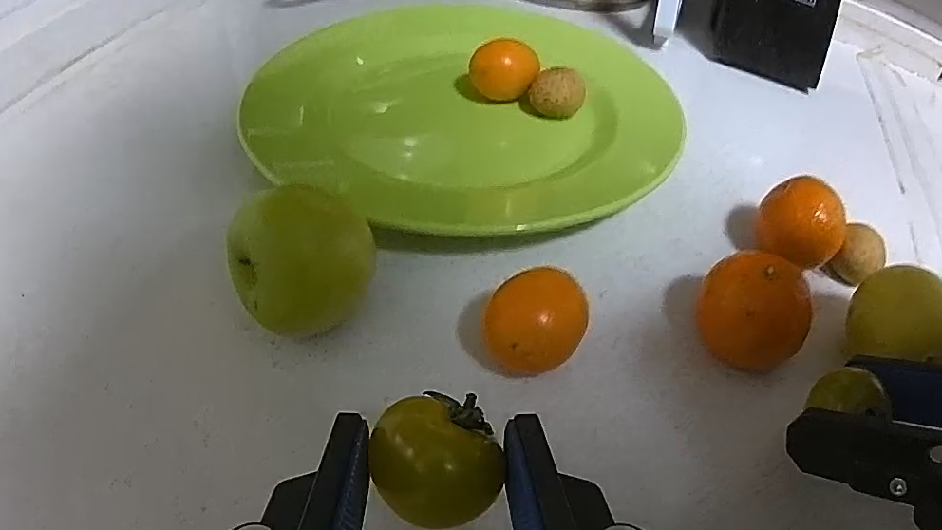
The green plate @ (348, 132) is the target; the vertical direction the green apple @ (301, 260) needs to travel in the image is up.
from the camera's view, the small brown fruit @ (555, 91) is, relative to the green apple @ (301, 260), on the right.
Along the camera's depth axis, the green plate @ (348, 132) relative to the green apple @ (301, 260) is farther.
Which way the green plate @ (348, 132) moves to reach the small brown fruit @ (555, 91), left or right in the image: right.
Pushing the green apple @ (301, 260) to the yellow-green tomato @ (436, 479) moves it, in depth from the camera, closer
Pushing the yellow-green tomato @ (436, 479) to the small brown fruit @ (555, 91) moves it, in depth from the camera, farther
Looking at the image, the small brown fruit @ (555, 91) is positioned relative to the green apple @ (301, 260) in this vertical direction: up.
